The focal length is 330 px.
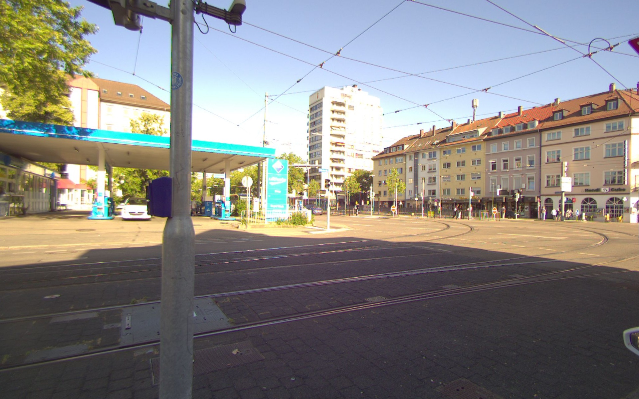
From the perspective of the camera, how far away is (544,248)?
34.0 ft

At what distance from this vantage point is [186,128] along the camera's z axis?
1.71 m

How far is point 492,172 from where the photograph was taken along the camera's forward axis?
62006 mm

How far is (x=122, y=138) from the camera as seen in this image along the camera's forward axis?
19.4 metres

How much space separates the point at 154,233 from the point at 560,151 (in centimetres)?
5970

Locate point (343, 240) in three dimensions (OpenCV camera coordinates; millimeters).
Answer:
(749, 1328, 11587)

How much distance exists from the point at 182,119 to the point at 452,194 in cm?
7349

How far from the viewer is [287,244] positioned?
10671 mm

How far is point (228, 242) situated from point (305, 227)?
756 cm

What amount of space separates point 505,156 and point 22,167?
6666 cm

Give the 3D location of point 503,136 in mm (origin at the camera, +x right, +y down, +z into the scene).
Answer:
(33286, -11551, 60172)

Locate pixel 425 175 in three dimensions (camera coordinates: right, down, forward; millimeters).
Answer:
(23994, -5889, 75770)

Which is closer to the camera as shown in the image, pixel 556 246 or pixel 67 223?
pixel 556 246

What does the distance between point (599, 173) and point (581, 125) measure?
750 centimetres

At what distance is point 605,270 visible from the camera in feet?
23.0

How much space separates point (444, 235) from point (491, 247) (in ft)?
11.7

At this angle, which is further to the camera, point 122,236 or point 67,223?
point 67,223

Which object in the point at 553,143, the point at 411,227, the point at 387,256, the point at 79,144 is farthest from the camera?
the point at 553,143

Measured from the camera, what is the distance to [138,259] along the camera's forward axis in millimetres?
7393

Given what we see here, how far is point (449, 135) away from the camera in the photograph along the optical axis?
70.9 metres

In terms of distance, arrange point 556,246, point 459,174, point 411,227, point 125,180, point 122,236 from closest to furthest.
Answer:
point 556,246
point 122,236
point 411,227
point 125,180
point 459,174

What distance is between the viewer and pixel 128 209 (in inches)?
815

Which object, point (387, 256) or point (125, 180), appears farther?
point (125, 180)
